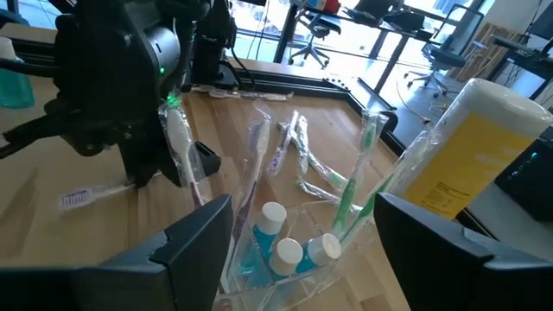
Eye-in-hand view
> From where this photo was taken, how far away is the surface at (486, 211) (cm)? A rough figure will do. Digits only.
214
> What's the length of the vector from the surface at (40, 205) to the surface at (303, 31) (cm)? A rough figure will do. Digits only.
337
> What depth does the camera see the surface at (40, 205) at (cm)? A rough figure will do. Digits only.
29
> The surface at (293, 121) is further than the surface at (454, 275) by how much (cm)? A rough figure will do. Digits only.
48
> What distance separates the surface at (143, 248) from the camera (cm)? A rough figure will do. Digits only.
6
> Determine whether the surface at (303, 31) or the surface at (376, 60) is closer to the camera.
surface at (303, 31)
